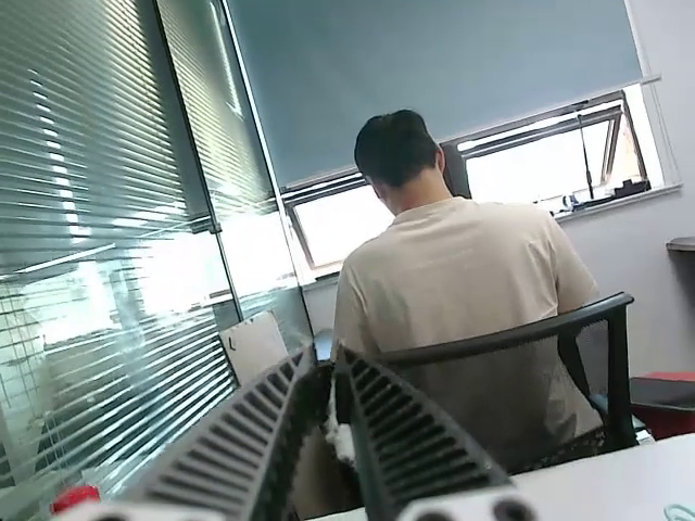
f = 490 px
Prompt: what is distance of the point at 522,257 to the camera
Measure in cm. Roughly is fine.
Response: I'd estimate 93 centimetres.

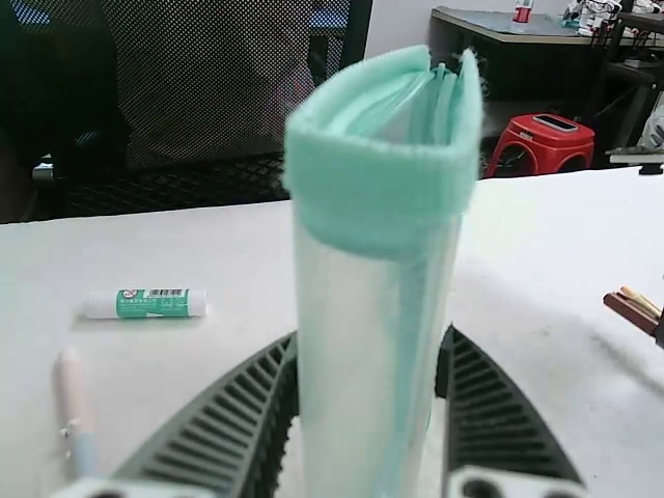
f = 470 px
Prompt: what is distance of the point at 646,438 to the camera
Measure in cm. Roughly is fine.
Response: I'd estimate 30 centimetres.

